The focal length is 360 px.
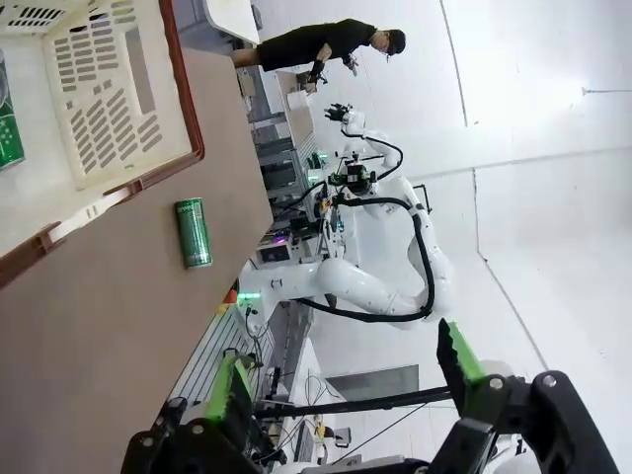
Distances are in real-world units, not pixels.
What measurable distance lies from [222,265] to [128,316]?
1.159ft

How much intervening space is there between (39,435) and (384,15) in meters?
4.198

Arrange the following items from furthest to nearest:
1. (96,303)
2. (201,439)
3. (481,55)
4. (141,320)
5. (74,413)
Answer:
(481,55)
(141,320)
(96,303)
(74,413)
(201,439)

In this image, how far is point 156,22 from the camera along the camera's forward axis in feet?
1.025

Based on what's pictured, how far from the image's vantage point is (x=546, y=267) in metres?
3.595

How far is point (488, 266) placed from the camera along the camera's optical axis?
13.189 feet

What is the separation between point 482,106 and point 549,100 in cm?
88.3

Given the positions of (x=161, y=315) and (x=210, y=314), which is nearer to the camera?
(x=161, y=315)

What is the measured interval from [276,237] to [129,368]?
274.8 centimetres

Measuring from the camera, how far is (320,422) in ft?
4.663

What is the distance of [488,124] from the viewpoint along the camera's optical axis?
3.618 metres

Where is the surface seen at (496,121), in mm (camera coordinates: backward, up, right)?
(-3585, 1385, 2067)

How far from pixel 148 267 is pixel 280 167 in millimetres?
2293

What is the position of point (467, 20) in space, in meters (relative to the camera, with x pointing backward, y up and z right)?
(-3.156, 2.454, 1.673)

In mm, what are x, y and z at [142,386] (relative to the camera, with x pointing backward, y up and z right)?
(-470, -219, -264)

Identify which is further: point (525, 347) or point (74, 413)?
point (525, 347)

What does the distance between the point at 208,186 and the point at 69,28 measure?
1.674 feet

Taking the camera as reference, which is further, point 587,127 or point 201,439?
point 587,127

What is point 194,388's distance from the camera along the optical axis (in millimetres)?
818

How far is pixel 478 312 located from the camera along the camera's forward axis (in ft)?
11.367

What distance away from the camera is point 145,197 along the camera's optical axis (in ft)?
1.846

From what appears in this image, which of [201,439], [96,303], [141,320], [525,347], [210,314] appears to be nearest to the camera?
[201,439]

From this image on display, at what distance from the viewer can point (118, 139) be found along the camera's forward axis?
37.5 centimetres
